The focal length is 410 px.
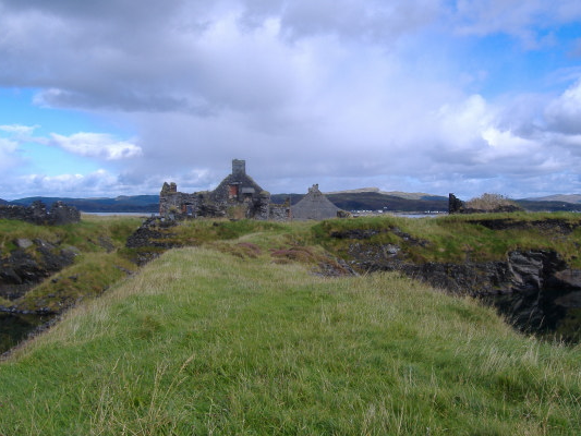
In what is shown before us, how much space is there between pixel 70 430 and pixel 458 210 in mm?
43960

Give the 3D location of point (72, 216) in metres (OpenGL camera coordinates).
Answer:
(-21.27, 0.15, -40.65)

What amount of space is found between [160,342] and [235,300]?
13.1ft

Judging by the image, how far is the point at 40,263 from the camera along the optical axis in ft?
104

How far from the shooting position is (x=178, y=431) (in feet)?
15.7

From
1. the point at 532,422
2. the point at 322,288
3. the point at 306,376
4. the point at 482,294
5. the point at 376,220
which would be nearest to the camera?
the point at 532,422

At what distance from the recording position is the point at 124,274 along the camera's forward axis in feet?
88.6

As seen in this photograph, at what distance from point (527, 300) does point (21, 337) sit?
103ft

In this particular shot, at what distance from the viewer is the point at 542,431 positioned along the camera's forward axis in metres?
4.39

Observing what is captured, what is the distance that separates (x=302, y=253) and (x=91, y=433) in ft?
72.5

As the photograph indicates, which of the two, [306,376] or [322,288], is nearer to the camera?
[306,376]

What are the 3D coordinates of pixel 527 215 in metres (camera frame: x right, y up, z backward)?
(21.96, 0.25, -37.82)

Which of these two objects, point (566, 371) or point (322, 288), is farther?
point (322, 288)

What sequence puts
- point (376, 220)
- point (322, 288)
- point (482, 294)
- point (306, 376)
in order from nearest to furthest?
point (306, 376) < point (322, 288) < point (482, 294) < point (376, 220)

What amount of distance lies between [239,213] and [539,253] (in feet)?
91.7

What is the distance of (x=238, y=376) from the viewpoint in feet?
20.4

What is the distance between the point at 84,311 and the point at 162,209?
3016cm

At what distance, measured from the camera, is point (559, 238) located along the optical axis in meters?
35.8

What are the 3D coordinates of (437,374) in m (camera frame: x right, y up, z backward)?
(2.21, -2.35, -6.16)

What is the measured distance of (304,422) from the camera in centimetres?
475

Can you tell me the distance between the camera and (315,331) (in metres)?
8.34

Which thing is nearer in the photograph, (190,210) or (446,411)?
(446,411)

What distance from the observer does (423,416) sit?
4794mm
